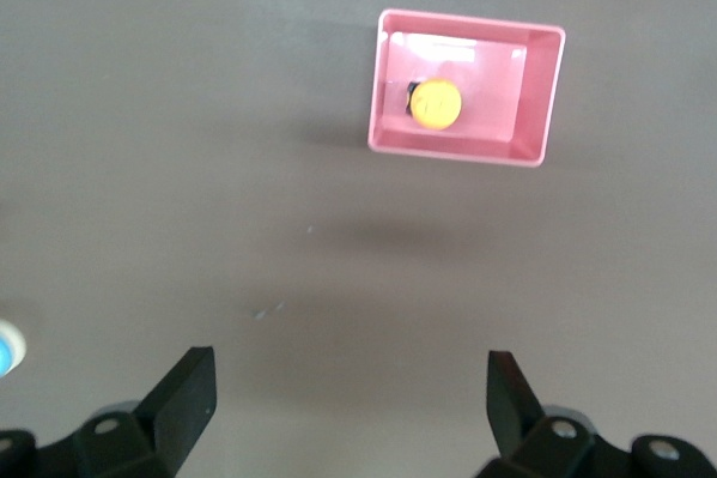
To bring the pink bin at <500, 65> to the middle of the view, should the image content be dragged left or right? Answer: left
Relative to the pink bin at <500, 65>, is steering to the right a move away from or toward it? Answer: toward
